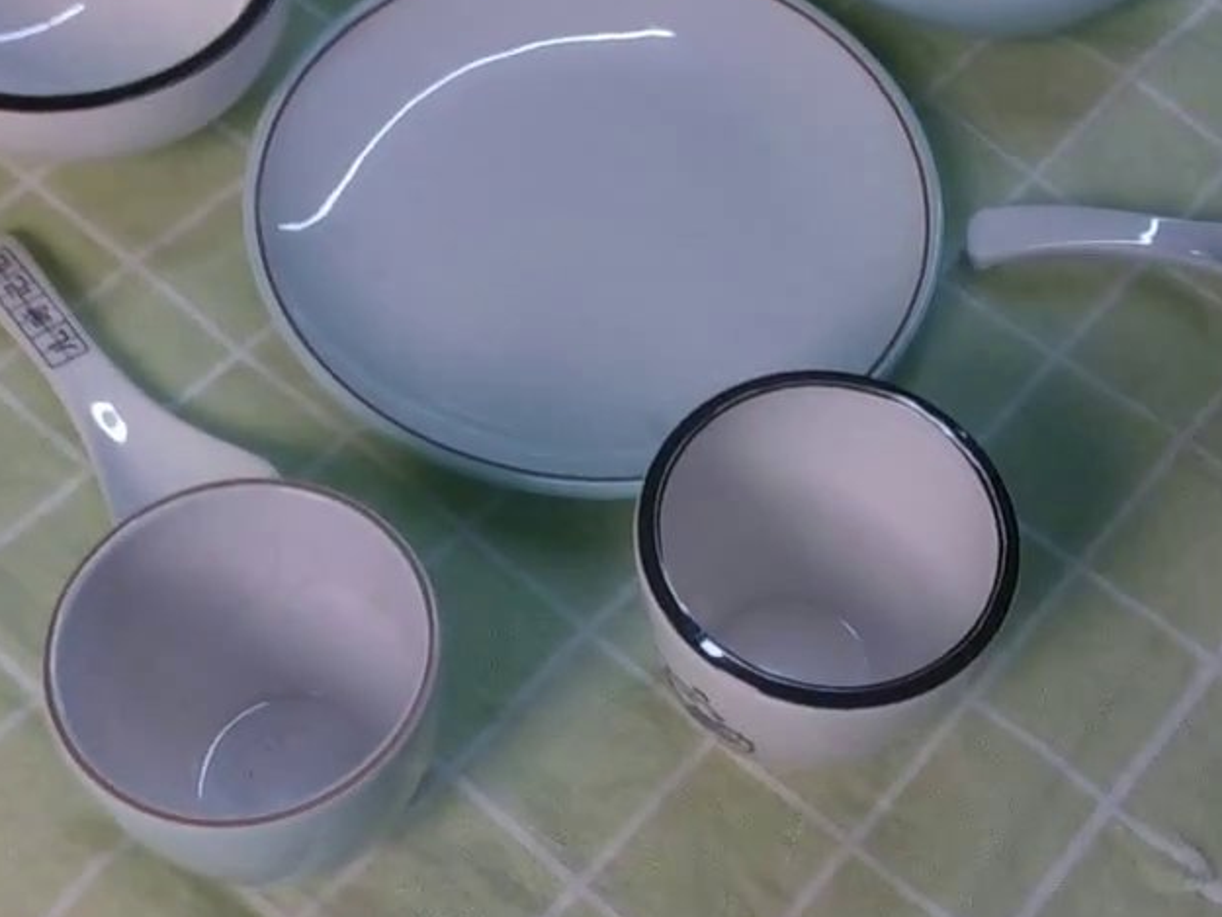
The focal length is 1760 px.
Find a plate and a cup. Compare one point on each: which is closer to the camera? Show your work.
Plate: pixel (599, 194), depth ≈ 48.0 cm
Cup: pixel (826, 501), depth ≈ 39.1 cm
Depths: 39.1 < 48.0
Answer: cup
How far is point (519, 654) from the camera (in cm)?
41.7
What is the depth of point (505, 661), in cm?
41.6
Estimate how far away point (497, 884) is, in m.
0.390
